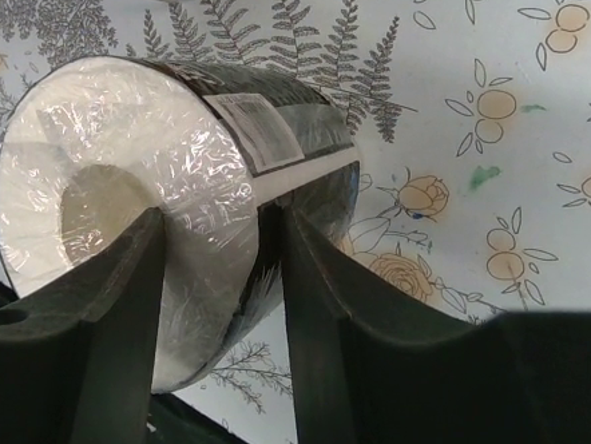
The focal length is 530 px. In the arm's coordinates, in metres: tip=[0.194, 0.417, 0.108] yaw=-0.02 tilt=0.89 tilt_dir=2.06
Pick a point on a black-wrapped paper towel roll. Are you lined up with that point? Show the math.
Black-wrapped paper towel roll: pixel (114, 138)
Where the gripper would land if lowered straight down: (224, 222)
Error right in the image ≈ -0.027 m
Error up in the image ≈ 0.024 m
Image right, in the arm's axes = (cos(yaw), sin(yaw)) = (cos(-0.02), sin(-0.02)) = (1.000, -0.020)
Image up, in the arm's axes = (-sin(yaw), cos(yaw)) = (0.020, 1.000)
Move = error right * image right + error up * image up = -0.027 * (1.000, -0.020) + 0.024 * (0.020, 1.000) = (-0.027, 0.025) m
Target = tip + move = (0.194, 0.417) + (-0.027, 0.025) = (0.167, 0.442) m
Length of the move = sqrt((-0.027)^2 + 0.025^2) = 0.037 m
Lined up (within 0.02 m)? 0.037 >= 0.02, so no
